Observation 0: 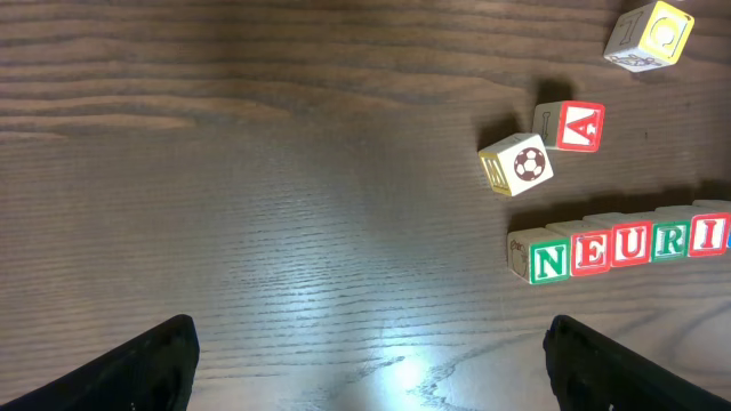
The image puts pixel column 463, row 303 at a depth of eleven inches.
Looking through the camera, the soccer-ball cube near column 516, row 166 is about nine inches away.
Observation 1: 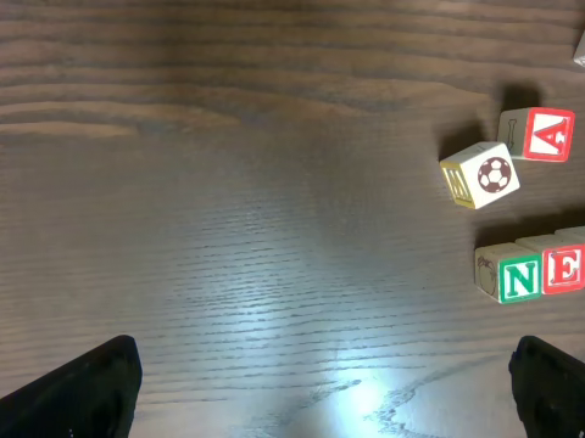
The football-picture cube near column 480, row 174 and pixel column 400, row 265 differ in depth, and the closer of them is the football-picture cube near column 480, row 174.
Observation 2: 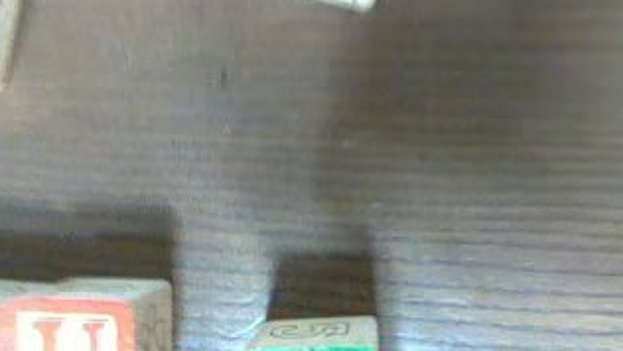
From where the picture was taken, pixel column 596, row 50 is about six inches away.
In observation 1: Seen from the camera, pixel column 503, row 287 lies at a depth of nine inches.
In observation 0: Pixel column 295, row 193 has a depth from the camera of ten inches.
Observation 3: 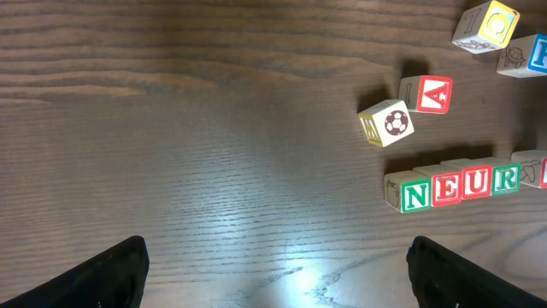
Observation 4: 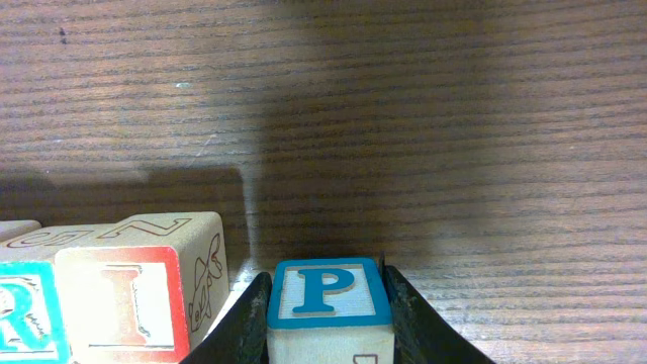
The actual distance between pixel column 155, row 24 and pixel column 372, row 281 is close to four inches.
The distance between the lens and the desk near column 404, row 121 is four inches.
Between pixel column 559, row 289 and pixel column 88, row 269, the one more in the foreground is pixel column 88, row 269.
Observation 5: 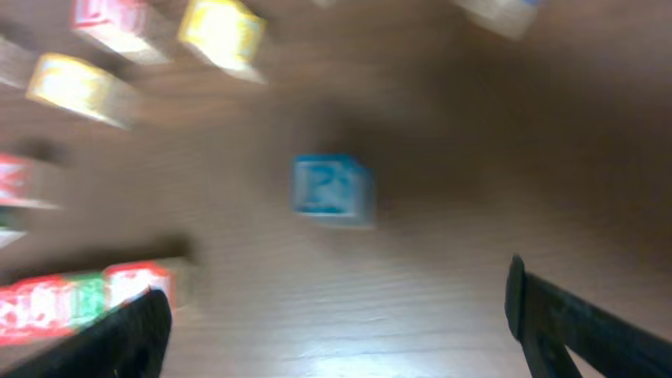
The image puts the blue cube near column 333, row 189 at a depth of seven inches.
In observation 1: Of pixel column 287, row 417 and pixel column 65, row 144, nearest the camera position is pixel column 65, row 144.
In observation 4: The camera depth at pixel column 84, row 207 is four inches.
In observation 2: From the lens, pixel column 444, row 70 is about seven inches away.
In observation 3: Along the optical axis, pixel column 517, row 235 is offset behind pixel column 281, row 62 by three inches.
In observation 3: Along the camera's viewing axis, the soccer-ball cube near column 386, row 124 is nine inches out.
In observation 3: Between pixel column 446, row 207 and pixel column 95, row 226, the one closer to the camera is pixel column 95, row 226.
